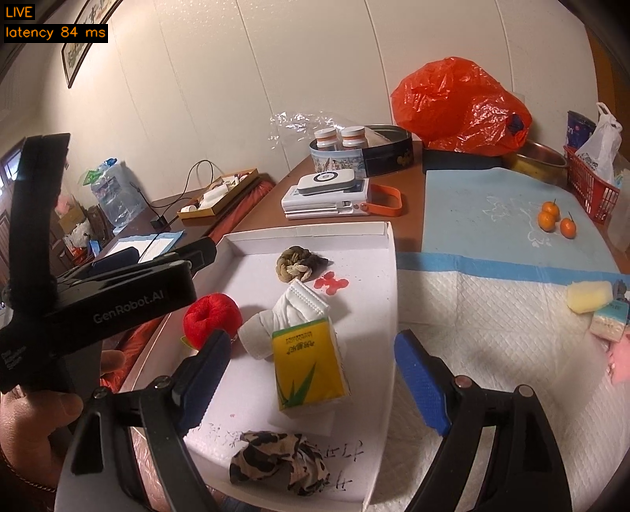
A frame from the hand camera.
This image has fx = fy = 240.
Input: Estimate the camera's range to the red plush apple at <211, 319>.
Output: Around 23 centimetres
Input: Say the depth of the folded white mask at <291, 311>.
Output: Around 24 centimetres
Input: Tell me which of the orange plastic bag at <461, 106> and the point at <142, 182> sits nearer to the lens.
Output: The orange plastic bag at <461, 106>
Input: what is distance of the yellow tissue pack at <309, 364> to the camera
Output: Around 17 centimetres
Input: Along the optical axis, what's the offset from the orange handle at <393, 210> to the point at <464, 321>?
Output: Around -15 centimetres
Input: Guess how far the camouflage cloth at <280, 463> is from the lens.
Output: Around 14 centimetres
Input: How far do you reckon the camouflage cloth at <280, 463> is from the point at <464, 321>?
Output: Around 21 centimetres
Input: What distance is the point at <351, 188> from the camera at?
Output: Around 38 centimetres
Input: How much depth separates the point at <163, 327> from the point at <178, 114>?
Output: Around 55 centimetres
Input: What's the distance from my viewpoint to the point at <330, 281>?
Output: Around 29 centimetres
